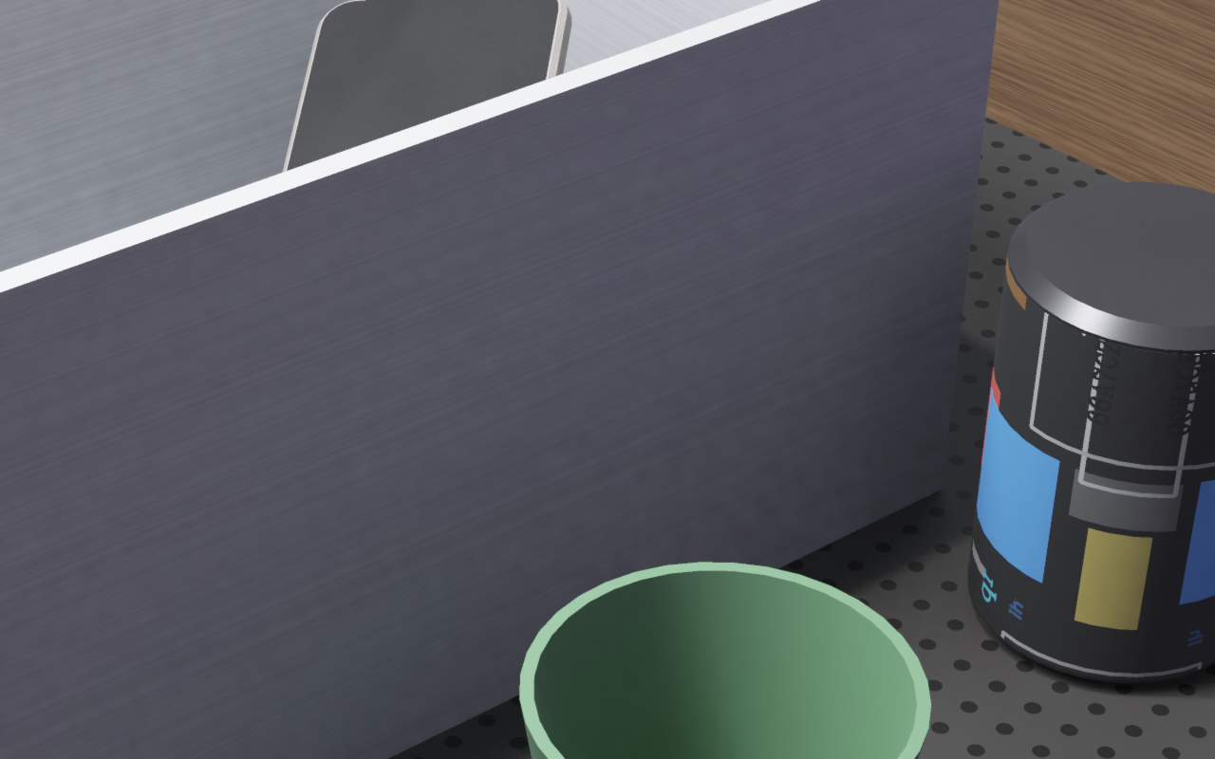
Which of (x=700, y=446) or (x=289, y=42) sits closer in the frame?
(x=700, y=446)

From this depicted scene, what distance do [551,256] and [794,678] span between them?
0.111m

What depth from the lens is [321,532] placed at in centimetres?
66.0

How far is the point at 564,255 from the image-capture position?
668 millimetres

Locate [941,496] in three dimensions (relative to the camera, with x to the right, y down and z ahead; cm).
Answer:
(9.2, 3.2, 80.7)

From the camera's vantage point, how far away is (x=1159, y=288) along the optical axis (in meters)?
0.694

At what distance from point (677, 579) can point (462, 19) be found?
213mm

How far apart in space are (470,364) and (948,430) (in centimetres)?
18.4

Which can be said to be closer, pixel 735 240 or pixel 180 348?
pixel 180 348

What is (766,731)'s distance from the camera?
0.665 meters

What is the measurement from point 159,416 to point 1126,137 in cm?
166.3

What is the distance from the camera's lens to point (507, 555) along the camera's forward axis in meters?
0.705

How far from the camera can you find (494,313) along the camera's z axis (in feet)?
2.172

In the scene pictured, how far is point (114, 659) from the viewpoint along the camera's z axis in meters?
0.638

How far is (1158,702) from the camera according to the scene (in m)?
0.738

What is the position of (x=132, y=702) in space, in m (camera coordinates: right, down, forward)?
(-0.106, 0.072, 0.648)

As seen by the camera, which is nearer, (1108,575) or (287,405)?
(287,405)
